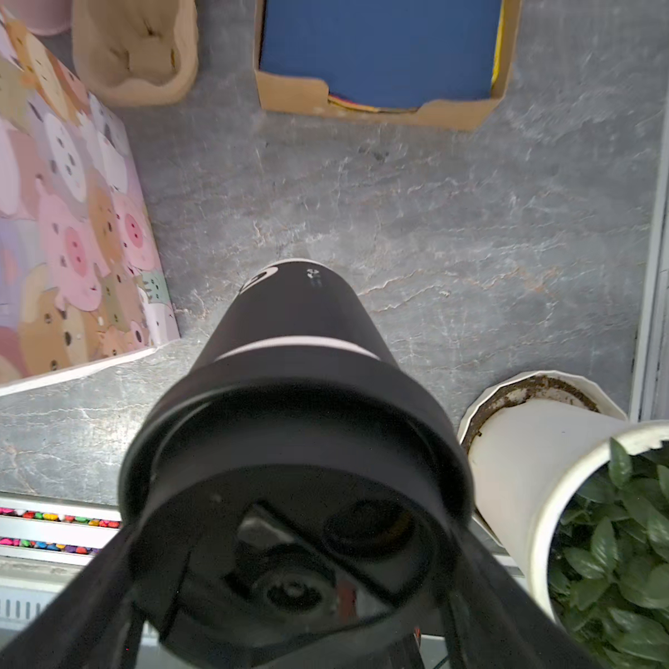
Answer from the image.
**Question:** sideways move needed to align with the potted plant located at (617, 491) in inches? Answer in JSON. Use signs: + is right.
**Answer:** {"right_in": 8.0}

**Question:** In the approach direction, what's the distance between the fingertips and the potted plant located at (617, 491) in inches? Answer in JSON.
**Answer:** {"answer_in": 3.8}

